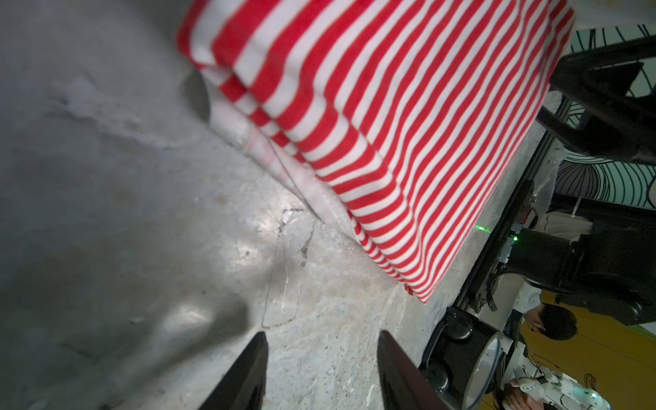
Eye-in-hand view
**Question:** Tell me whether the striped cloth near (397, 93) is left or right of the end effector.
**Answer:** right

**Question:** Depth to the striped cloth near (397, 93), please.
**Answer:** 0.099 m

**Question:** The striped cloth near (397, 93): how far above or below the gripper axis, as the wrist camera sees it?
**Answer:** up 0.085 m

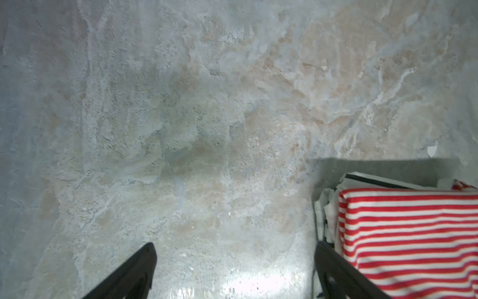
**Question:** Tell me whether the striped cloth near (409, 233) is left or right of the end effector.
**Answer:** right

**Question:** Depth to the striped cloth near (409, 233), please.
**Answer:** 0.184 m

